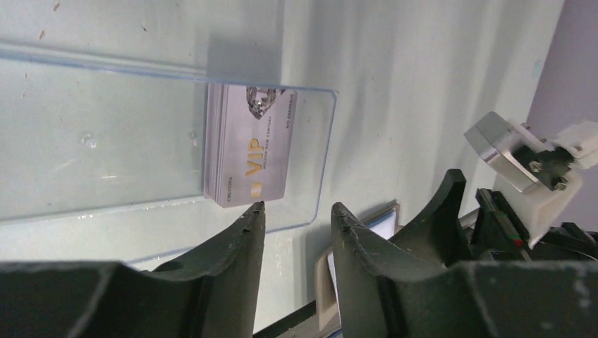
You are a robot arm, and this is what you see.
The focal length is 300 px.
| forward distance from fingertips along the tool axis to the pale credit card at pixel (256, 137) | 2.8 in |
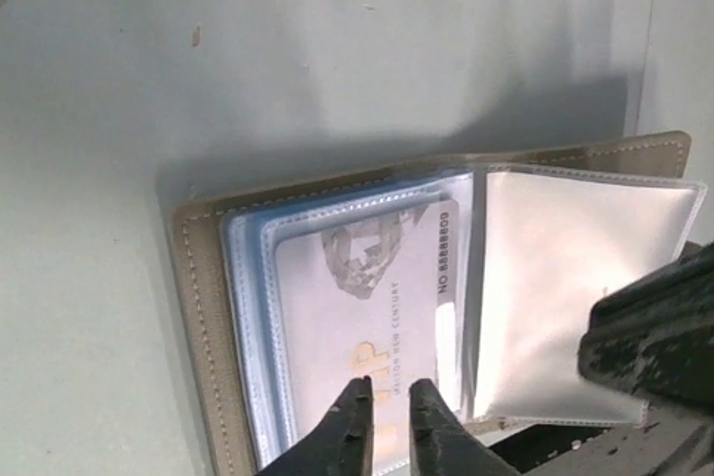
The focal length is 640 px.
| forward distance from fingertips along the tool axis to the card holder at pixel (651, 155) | 3.7 in |
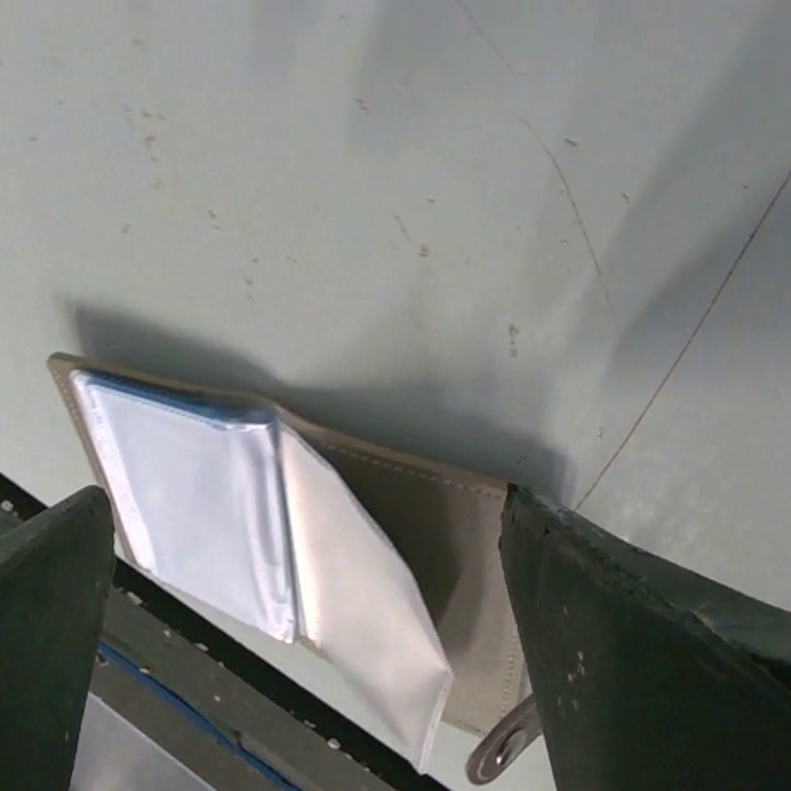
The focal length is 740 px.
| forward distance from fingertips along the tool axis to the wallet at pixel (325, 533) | 1.1 in |
